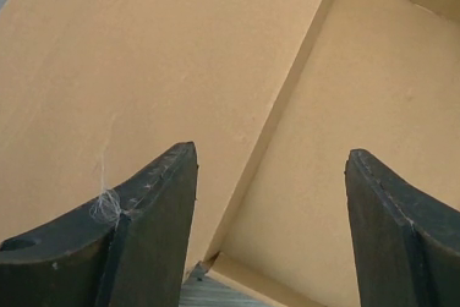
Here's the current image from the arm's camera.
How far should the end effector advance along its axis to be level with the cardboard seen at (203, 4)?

7.5 in

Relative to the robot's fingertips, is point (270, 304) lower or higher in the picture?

lower

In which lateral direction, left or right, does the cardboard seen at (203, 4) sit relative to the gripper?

left

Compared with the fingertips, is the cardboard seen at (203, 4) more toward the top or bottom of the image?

top

